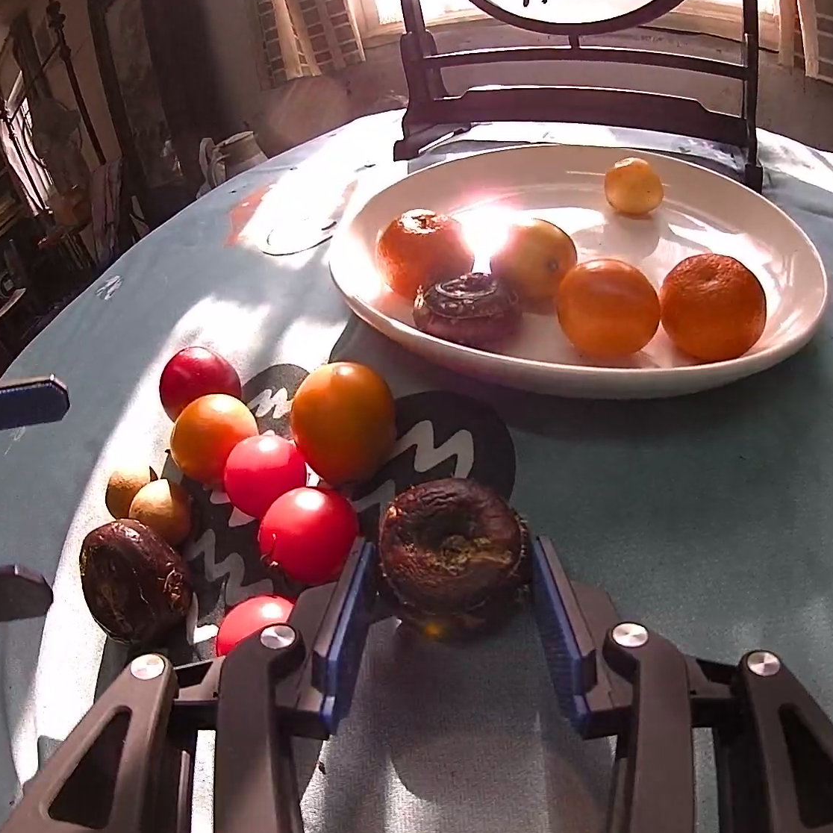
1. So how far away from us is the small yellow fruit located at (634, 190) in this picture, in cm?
23.6
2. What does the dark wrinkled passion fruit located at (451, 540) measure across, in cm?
3.7
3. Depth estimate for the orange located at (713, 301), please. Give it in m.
0.143
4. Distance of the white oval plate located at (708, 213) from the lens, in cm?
23.8
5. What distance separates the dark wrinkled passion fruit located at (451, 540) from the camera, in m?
0.113
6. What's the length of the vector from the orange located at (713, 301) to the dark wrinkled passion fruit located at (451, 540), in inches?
4.9
